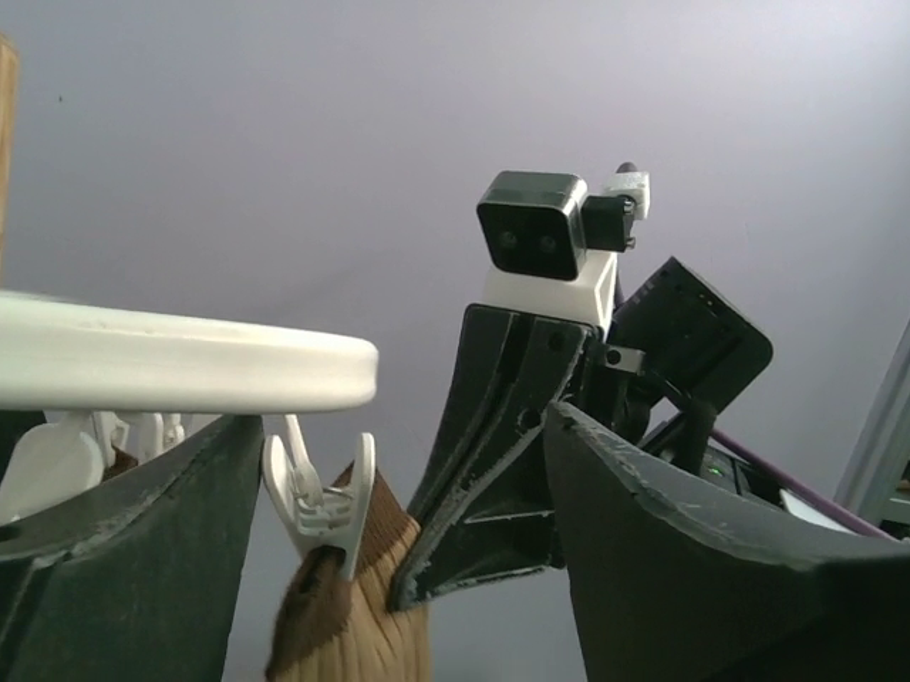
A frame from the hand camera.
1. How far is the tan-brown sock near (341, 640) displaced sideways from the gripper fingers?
Left by 1.7cm
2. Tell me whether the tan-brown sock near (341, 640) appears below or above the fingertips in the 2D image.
Below
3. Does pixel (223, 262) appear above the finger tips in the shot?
Yes
